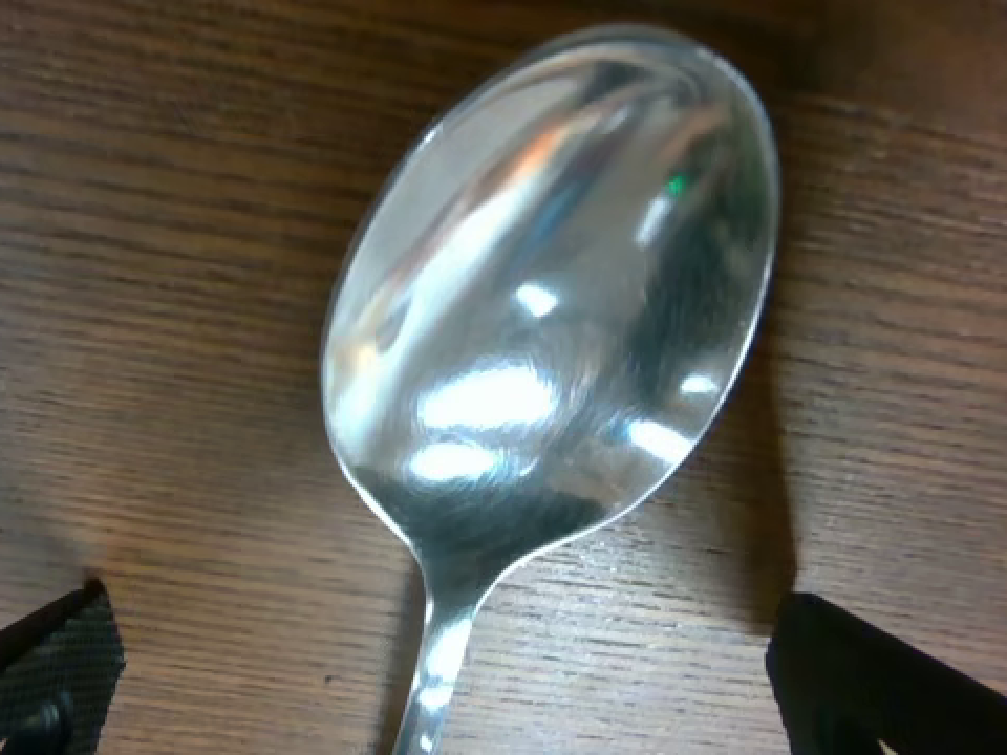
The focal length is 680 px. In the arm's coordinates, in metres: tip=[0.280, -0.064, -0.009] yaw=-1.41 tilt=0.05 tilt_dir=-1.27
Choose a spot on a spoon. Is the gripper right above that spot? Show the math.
Spoon: at (548, 300)
Where the gripper would land: (435, 624)
Gap right in the image: about 0.011 m
Gap up in the image: about 0.050 m
Image right, in the arm's axes = (cos(yaw), sin(yaw)) = (cos(-1.41), sin(-1.41)) = (0.160, -0.987)
Image up, in the arm's axes = (-sin(yaw), cos(yaw)) = (0.987, 0.160)
Move = gap right * image right + gap up * image up = 0.011 * (0.160, -0.987) + 0.050 * (0.987, 0.160) = (0.051, -0.003) m
Goal = tip + move = (0.280, -0.064) + (0.051, -0.003) = (0.331, -0.067) m
Distance to move = sqrt(0.051^2 + (-0.003)^2) = 0.051 m
Lined up (within 0.02 m)? 0.051 >= 0.02, so no
